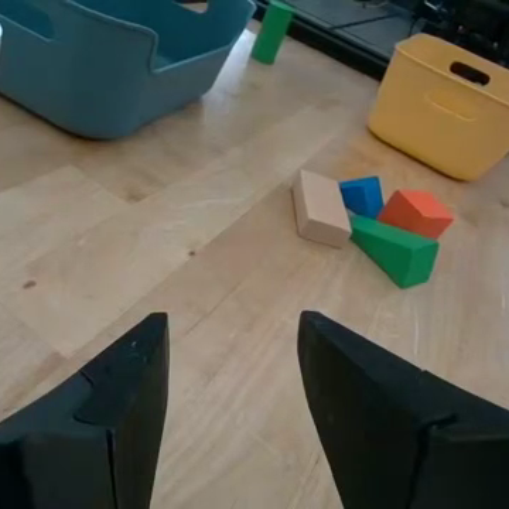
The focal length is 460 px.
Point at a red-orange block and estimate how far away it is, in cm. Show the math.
Location: (414, 211)
Edge pixels: (388, 201), (451, 222)
Span in the image = sqrt((451 - 388)^2 + (222 - 201)^2) = 66 px
Physical span: about 4.1 cm
Depth = focal length * physical span / span in the image = 460 * 4.1 / 66 = 28.6 cm
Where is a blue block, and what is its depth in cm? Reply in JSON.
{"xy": [361, 191], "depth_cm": 31.7}
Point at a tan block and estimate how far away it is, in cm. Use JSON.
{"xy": [323, 221], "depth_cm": 27.3}
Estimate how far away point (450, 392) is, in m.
0.067
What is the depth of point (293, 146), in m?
0.376
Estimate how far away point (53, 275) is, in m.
0.197
